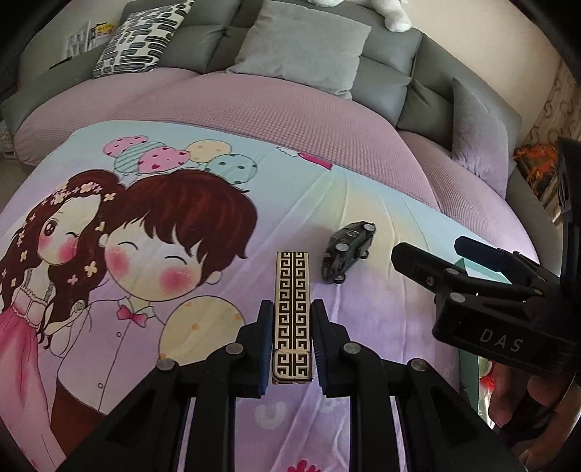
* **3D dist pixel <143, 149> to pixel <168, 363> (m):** 0.269
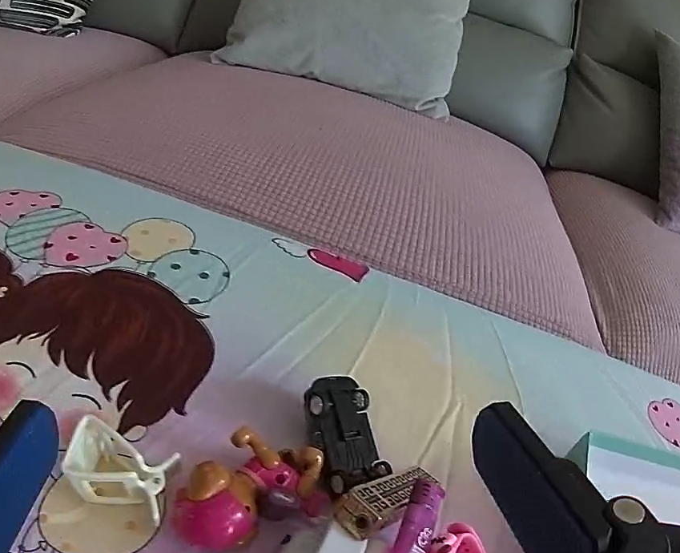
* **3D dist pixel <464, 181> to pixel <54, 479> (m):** 0.563
